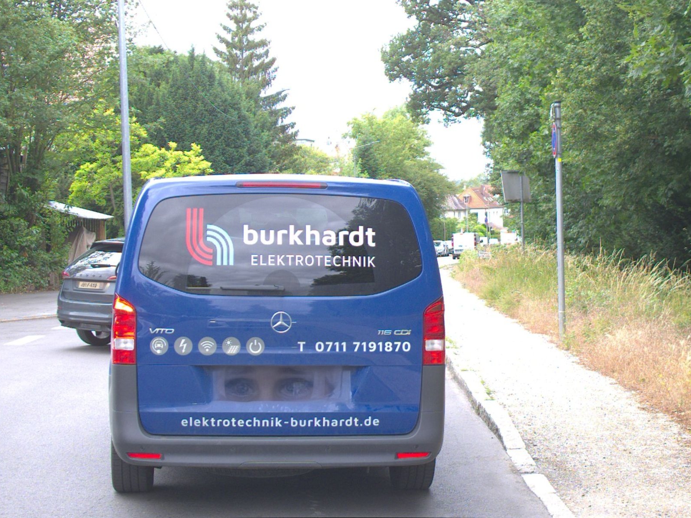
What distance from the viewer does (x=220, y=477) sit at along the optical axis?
298 inches

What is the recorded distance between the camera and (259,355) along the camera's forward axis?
7579 millimetres

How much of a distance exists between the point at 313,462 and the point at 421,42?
2838 inches

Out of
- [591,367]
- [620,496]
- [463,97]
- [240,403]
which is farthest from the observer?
[463,97]

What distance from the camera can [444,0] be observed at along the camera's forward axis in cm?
7773

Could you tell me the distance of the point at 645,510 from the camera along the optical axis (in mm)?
8198

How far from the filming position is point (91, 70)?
3358 centimetres

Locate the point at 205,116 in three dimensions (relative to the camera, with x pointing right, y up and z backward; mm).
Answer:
(-5612, 5669, -59159)

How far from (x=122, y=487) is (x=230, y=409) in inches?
41.9

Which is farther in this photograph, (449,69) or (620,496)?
(449,69)

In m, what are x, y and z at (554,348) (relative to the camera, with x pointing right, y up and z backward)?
(2.48, -1.05, -17.51)

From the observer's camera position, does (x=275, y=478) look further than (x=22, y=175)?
No

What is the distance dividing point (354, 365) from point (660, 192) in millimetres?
18770

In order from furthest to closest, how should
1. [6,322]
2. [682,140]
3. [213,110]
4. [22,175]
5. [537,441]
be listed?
[213,110] > [22,175] > [6,322] > [682,140] > [537,441]

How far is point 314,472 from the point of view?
24.7 ft

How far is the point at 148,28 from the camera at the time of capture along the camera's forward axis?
3430cm

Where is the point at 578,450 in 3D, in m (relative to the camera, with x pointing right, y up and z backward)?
(1.60, -1.31, -10.17)

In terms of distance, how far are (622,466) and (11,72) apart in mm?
22768

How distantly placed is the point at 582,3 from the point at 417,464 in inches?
732

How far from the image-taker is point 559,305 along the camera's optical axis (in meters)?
20.2

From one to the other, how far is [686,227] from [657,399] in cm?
1604

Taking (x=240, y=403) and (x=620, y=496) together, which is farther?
(x=620, y=496)

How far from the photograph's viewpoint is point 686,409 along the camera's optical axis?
458 inches
